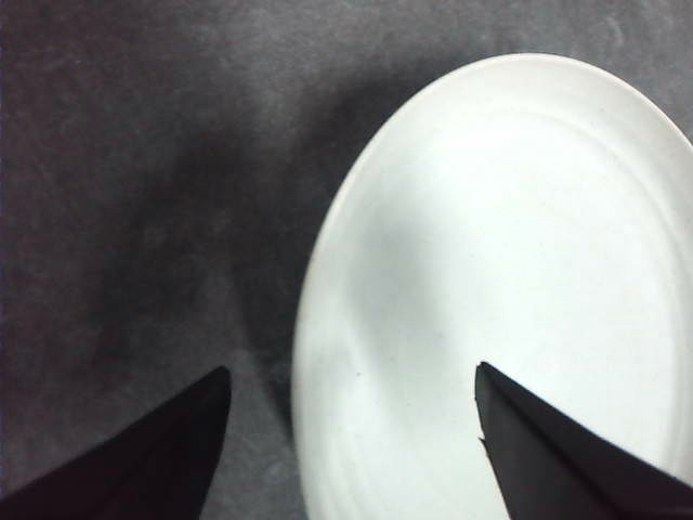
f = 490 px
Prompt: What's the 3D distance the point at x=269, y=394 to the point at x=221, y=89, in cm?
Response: 10.2 cm

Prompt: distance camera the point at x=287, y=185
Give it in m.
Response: 0.168 m

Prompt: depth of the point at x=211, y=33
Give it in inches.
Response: 6.5 in

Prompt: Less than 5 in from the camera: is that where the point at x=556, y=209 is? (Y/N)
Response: N

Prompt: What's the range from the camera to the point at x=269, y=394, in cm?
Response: 15.8 cm

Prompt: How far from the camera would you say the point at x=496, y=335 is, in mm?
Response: 182 mm

